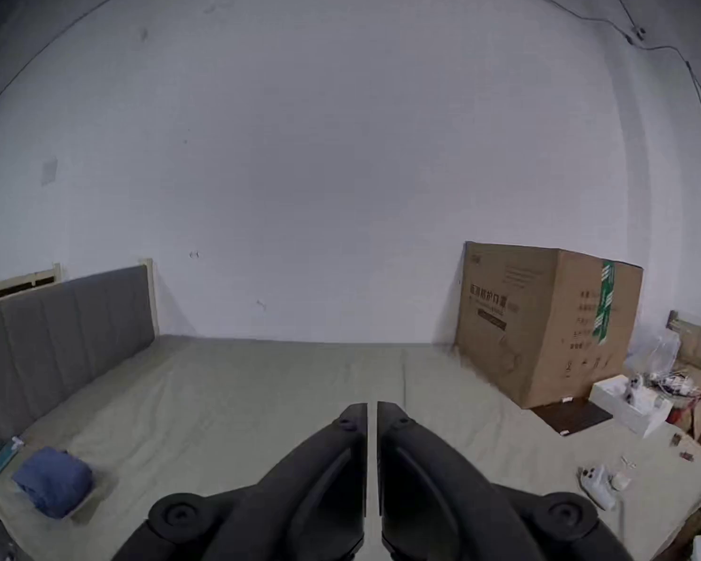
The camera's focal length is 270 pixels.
The distance from the camera to the surface at [205, 128] comes out to 102.1 cm.
The distance from the camera to the surface at [474, 126] comes out to 106.5 cm.
The distance from the camera to the surface at [565, 234] comes out to 112.9 cm.
The distance from the camera to the surface at [330, 383] comes out to 82.2 cm.
The distance from the camera to the surface at [307, 172] comes out to 108.4 cm.
The distance from the camera to the surface at [601, 305] comes out to 59.5 cm.
In this image, the depth of the surface at [452, 162] is roughly 109.6 cm.
The distance separating the surface at [452, 162] and the surface at [474, 126] is roughly 24.4 cm.
